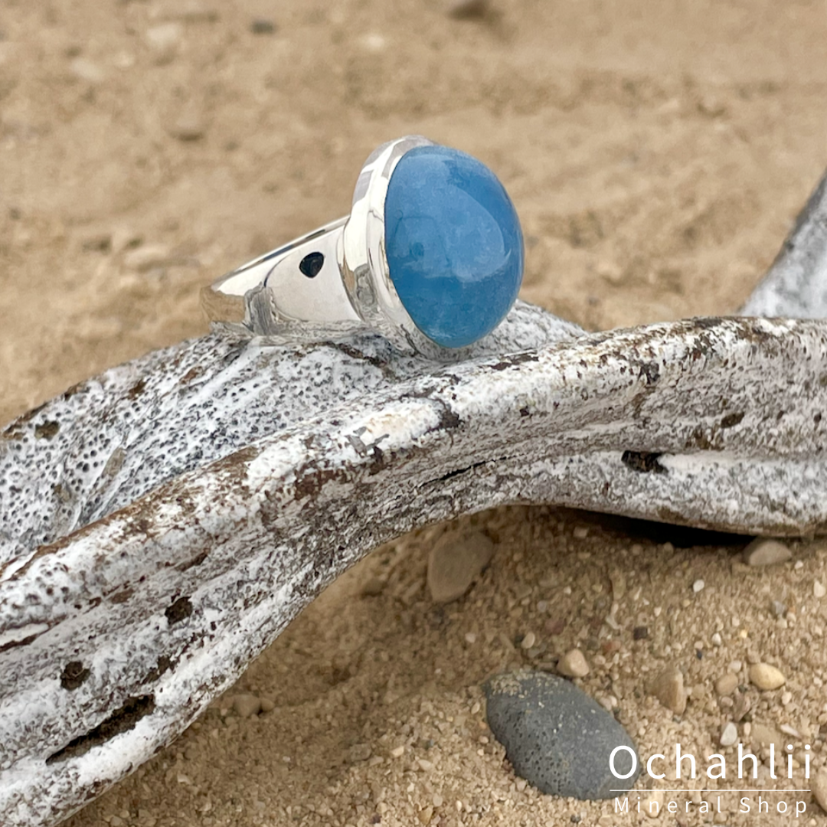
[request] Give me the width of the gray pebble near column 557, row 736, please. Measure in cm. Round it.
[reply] 1 centimeter.
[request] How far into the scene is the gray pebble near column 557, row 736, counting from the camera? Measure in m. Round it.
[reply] 0.13 meters.
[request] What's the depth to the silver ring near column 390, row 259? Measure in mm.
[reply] 117 millimeters.
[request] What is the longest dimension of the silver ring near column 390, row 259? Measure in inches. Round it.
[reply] 1 inch.
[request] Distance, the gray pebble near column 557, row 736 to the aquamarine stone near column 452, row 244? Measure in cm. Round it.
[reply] 5 centimeters.
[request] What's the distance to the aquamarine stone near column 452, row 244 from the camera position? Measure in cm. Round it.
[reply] 12 centimeters.
